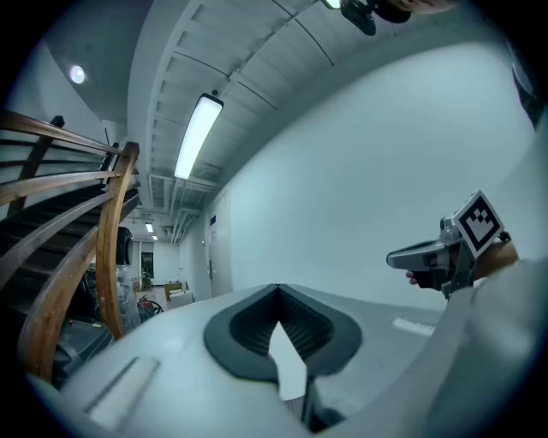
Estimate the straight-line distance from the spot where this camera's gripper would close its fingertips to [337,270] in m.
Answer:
0.599

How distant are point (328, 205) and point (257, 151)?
0.953 meters

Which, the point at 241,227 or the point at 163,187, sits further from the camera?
the point at 163,187

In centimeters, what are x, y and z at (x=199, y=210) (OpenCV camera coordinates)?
(-164.8, -20.9, 250.6)

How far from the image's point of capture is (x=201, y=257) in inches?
89.04

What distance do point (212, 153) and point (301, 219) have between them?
1551mm

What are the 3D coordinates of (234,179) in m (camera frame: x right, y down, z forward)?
(-0.521, -0.510, 1.501)

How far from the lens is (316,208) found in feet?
2.348

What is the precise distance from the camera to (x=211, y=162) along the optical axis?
5.526 ft

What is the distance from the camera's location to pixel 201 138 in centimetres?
95.8

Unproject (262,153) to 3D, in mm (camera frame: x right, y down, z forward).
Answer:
(-135, -638, 1141)

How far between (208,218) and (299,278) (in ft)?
6.243

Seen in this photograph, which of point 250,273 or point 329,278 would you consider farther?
point 250,273

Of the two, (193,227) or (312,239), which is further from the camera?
(193,227)

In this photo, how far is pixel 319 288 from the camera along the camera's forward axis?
639 millimetres

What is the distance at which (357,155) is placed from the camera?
56.3cm

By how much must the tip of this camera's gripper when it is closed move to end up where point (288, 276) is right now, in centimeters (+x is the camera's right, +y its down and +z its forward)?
(6.7, 31.4, 69.5)

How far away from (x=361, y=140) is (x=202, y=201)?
9.188 feet

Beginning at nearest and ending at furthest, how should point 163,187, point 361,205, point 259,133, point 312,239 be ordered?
point 361,205
point 312,239
point 259,133
point 163,187

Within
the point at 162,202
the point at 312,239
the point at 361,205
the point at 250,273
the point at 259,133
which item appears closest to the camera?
the point at 361,205

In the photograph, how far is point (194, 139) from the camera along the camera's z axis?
0.943 meters

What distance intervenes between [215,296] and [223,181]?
5.723 ft

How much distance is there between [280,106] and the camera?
3.426ft

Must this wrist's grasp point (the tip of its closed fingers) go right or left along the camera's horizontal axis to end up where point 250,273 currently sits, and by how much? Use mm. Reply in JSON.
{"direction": "left", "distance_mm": 241}

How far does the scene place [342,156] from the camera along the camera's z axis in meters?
0.620

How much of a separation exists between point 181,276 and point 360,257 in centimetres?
518.5

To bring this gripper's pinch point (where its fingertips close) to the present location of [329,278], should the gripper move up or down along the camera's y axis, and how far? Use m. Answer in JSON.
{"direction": "down", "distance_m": 0.248}
